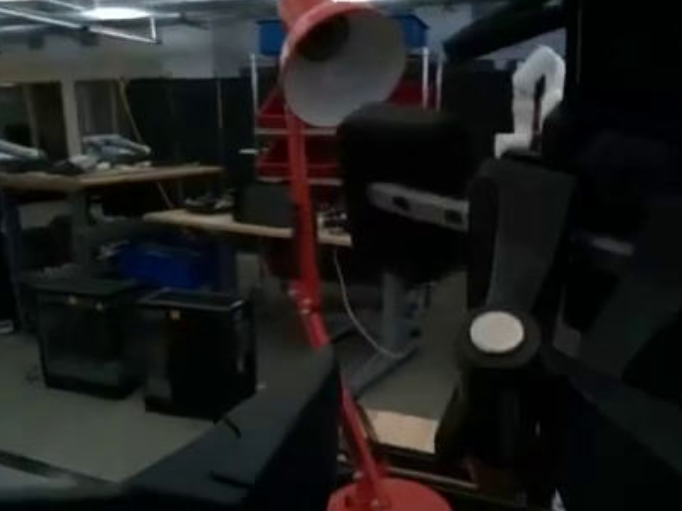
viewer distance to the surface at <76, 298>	107.4 in.
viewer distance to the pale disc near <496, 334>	3.9 in.
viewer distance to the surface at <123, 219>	139.2 in.
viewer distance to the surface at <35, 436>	94.7 in.
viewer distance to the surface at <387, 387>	108.9 in.
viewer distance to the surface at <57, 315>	110.4 in.
